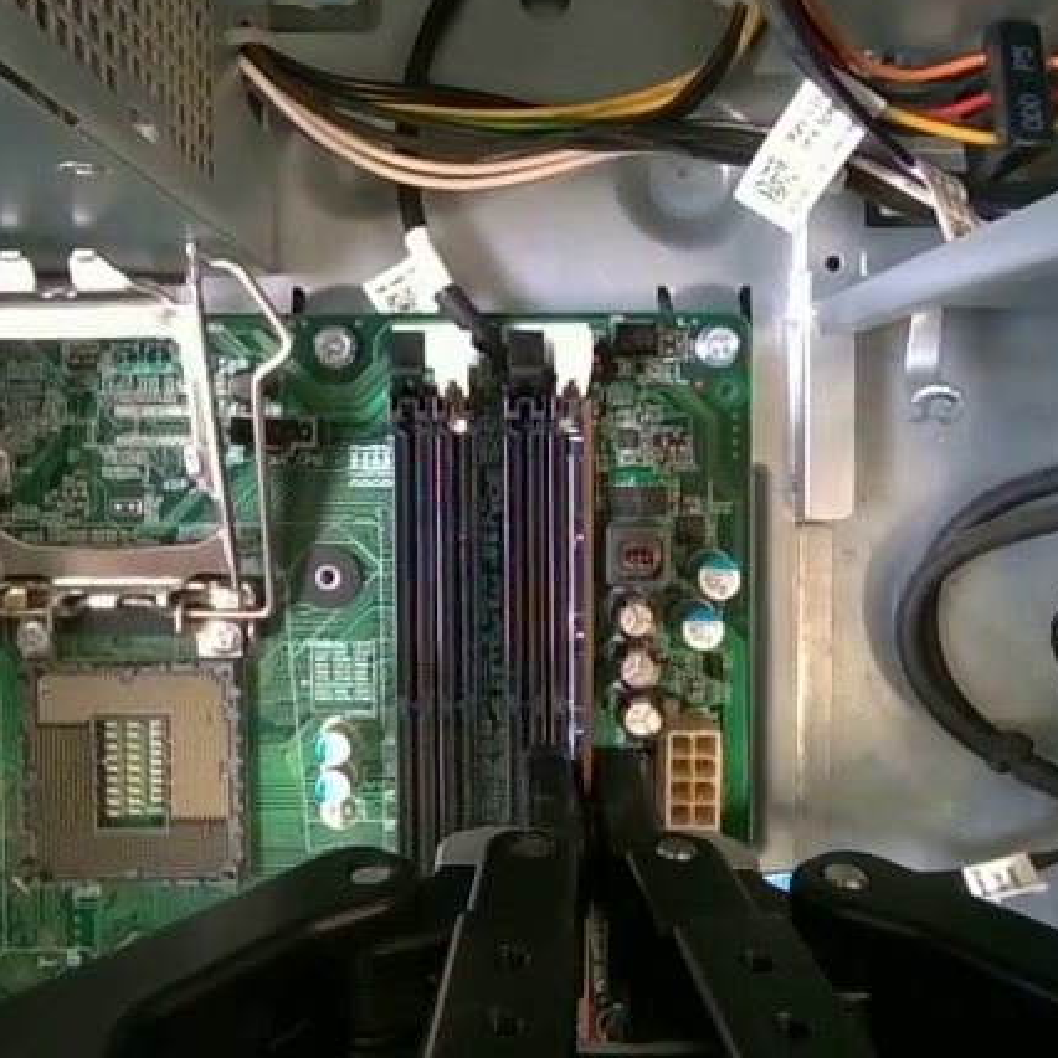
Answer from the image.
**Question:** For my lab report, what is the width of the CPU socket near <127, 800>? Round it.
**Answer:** 4 cm

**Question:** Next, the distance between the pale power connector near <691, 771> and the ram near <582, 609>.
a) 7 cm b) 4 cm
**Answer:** b)

